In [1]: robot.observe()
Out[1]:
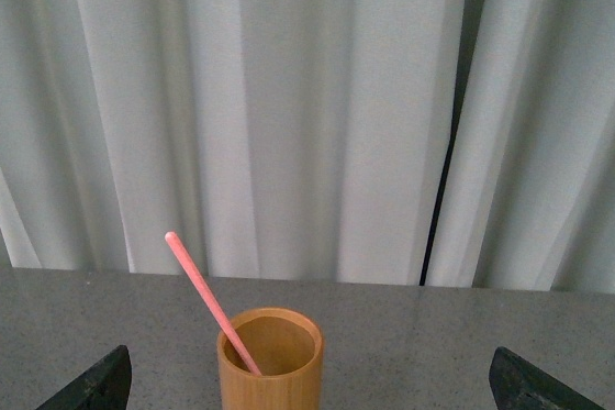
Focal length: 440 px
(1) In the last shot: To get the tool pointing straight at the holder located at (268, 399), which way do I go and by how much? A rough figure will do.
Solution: 7 millimetres to the left, 166 millimetres down
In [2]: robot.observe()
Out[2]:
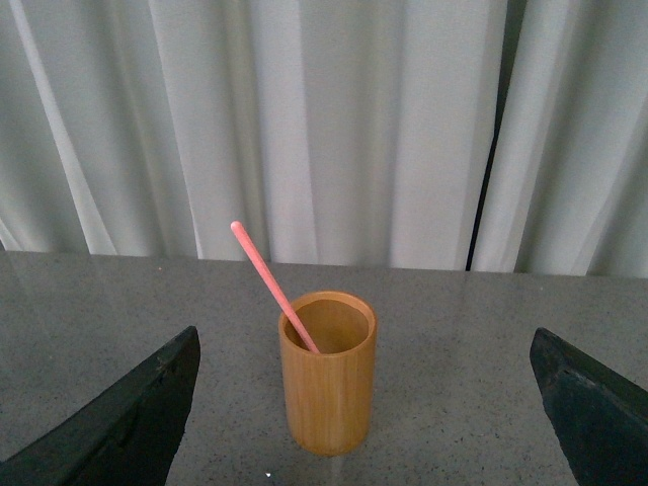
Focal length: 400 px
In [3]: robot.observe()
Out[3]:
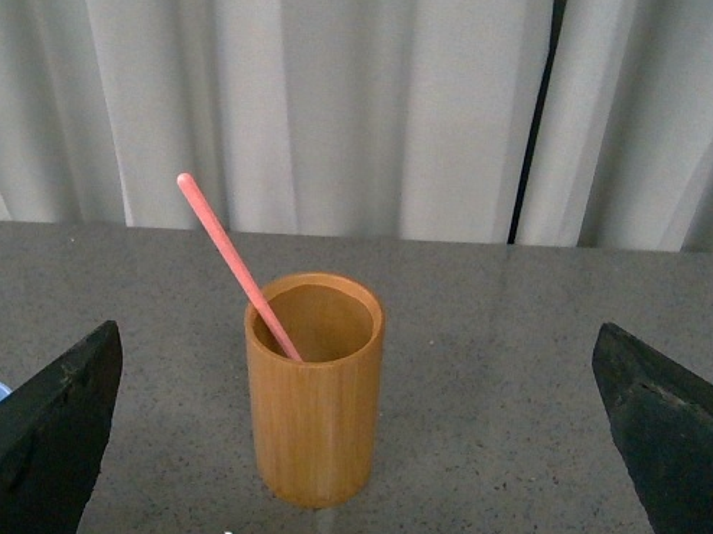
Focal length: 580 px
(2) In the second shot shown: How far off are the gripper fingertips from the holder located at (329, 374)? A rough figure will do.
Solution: 215 millimetres
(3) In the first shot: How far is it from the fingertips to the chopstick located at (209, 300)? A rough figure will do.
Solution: 225 millimetres
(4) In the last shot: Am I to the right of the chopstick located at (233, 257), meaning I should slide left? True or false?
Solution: true
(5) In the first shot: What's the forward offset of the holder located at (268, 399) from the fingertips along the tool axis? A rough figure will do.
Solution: 139 millimetres
